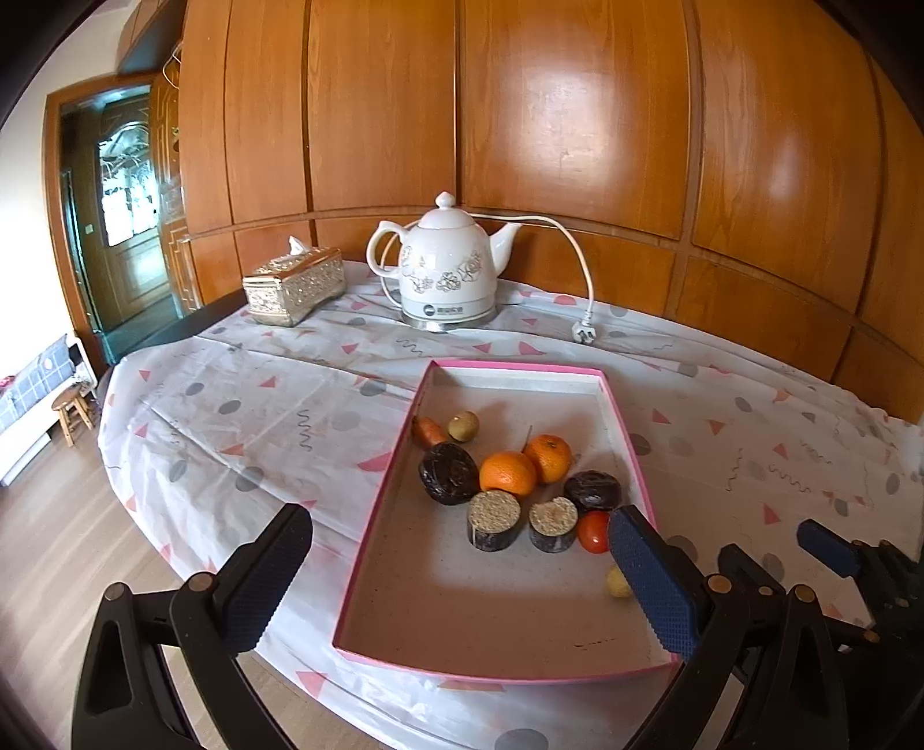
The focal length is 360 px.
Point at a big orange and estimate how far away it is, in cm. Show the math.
Pixel: (508, 469)
Opposite edges: (481, 467), (537, 479)
Apparent size = √((537 - 481)² + (479 - 467)²) = 57 px
Real size ≈ 4.0 cm
Depth = focal length × real size / apparent size = 360 × 4.0 / 57 = 25.3 cm
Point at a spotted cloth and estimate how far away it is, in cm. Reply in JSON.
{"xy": [238, 420], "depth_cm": 34.5}
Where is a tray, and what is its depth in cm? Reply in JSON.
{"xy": [431, 605], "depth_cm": 19.2}
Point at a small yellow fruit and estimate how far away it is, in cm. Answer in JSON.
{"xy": [463, 426], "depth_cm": 30.1}
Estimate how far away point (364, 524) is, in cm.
24.3
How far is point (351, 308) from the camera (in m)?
0.583
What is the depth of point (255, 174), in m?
0.681
